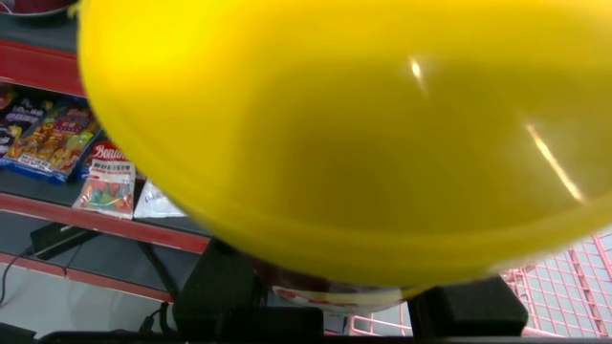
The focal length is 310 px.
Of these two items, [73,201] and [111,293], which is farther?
[111,293]

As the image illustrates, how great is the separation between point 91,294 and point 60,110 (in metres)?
0.618

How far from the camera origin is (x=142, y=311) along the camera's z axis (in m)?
1.000

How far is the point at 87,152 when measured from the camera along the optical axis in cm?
70.1

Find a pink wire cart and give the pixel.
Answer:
(574,277)

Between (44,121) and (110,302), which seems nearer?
(44,121)

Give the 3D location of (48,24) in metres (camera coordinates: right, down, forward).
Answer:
(-0.256, -0.151, 0.314)

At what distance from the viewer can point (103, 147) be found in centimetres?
69.0

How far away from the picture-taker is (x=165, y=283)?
966 millimetres

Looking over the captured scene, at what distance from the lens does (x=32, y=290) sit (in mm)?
1017

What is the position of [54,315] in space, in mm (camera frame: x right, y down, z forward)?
(-784, 449, 988)

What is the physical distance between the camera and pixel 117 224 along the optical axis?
65.4 centimetres

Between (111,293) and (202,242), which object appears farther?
(111,293)

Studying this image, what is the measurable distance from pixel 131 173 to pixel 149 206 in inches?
3.44

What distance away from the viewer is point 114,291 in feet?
3.350

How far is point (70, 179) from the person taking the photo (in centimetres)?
67.7

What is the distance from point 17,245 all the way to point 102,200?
1.932 feet

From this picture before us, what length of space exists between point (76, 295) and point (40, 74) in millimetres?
985
